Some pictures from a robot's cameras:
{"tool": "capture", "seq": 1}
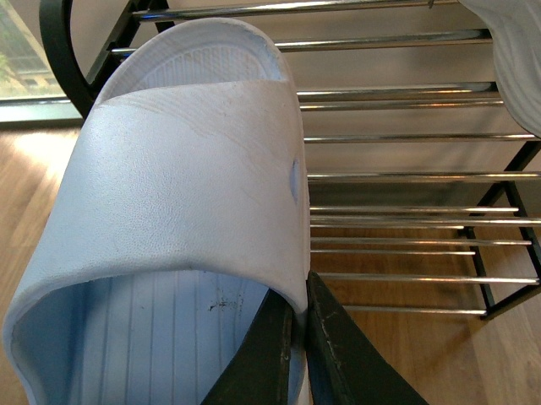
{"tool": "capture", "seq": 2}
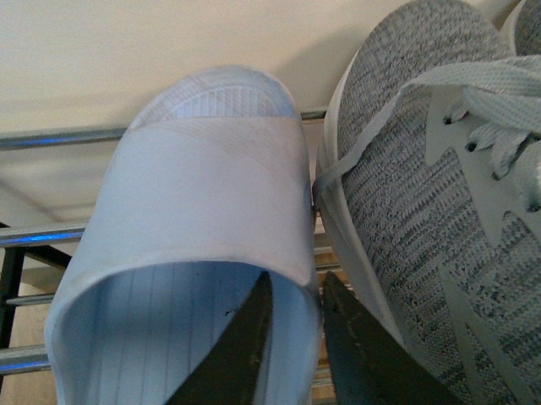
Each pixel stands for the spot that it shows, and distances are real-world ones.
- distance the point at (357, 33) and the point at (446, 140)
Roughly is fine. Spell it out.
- thirteen centimetres
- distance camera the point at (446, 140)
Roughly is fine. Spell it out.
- eleven centimetres
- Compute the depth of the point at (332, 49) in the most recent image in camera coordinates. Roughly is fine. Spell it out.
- twenty-one centimetres
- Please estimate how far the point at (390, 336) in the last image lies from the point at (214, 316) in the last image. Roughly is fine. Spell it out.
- nine centimetres
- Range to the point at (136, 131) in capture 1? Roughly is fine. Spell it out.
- ten centimetres
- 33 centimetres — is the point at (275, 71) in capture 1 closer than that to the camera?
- yes
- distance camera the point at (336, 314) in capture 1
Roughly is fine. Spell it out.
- eight centimetres
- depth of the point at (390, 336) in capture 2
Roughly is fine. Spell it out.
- seven centimetres
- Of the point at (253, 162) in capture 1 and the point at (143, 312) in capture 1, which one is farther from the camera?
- the point at (143, 312) in capture 1
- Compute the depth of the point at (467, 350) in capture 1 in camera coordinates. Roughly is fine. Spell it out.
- fifty-seven centimetres
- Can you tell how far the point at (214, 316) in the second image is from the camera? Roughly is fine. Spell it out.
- fourteen centimetres
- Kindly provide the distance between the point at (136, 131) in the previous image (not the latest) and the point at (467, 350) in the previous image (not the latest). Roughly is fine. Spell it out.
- sixty-six centimetres
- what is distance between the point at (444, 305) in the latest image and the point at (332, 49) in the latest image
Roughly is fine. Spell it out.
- seventeen centimetres
